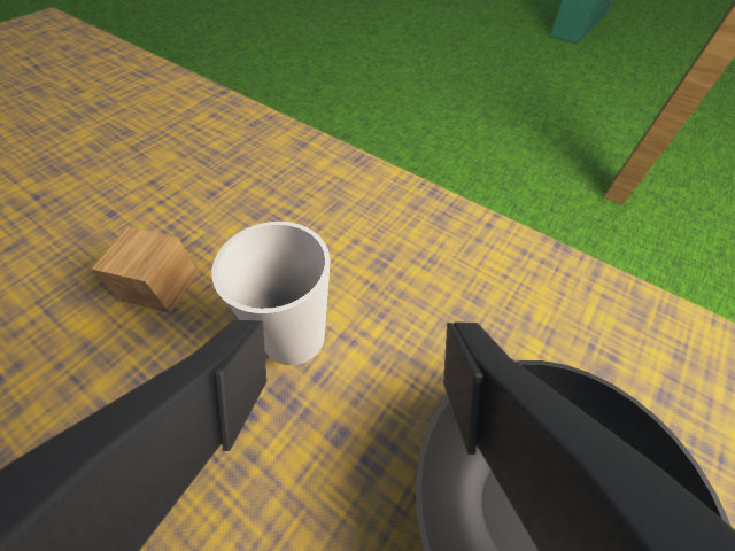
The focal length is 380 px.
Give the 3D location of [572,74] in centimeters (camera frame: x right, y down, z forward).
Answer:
(103.2, -101.5, 190.1)

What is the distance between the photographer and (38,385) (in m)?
0.270

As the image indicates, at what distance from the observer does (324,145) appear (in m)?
0.446

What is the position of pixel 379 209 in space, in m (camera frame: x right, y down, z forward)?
(0.012, -0.067, 0.383)

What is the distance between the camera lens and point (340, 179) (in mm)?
409

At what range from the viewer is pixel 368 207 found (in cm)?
38.4

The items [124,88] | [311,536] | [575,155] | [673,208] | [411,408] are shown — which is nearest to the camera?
[311,536]

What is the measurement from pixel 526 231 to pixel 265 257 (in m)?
0.252

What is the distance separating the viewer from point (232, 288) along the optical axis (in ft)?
0.779

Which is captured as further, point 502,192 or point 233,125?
point 502,192

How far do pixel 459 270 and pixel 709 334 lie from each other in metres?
0.202

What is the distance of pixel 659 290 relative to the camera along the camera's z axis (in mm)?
328

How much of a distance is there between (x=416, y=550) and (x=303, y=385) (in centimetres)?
12.2

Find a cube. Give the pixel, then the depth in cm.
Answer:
(146, 269), 27.8 cm

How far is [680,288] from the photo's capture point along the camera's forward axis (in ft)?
3.678

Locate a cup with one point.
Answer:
(276, 280)

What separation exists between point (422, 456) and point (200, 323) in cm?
20.0

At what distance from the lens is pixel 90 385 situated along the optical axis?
0.889ft

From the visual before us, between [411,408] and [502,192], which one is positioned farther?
[502,192]
